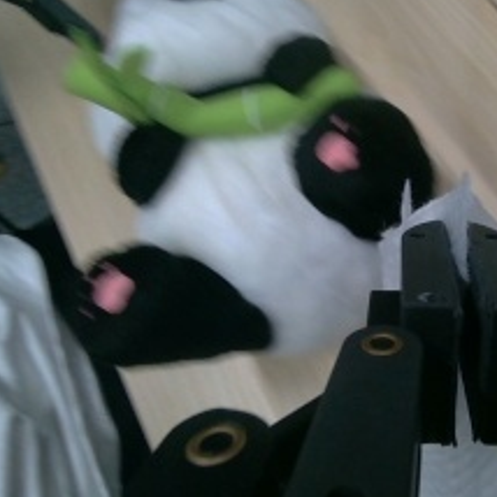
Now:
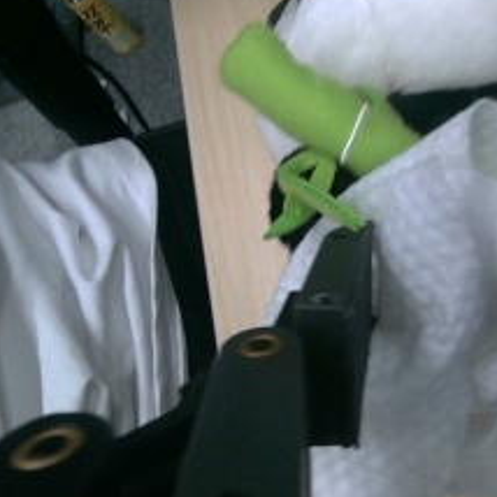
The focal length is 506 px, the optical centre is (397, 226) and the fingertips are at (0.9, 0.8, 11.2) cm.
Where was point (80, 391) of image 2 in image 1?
[6, 426]
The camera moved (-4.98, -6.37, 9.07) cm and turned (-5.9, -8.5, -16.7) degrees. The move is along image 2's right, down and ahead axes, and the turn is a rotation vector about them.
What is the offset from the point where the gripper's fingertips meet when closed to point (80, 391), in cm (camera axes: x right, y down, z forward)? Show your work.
In image 1: (6, 426)
Lens distortion: small
With the camera's turn undone = (6, 426) rotated by (5.9, 8.5, 16.7) degrees = (93, 257)
Disparity in y = 257 − 391 = -134 px
Pixels from centre = 257 − 226 = 31 px
Depth = (focal length × move down − pixels from centre × move ahead) / disparity = (506 × (-6.37) − 31 × 9.07) / (-134) = (-3223.22 − 281.17) / (-134) = -3504.39 / (-134) = 26.2 cm
Right of the camera ≈ -16.7 cm
Down from the camera ≈ 8.6 cm
From the fingertips = (right, down, depth) − fingertips = (-16.7, 8.6, 26.2) − (0.9, 0.8, 11.2) = (-17.6, 7.8, 15.0) cm
Would the fingertips close on that exact spot? no
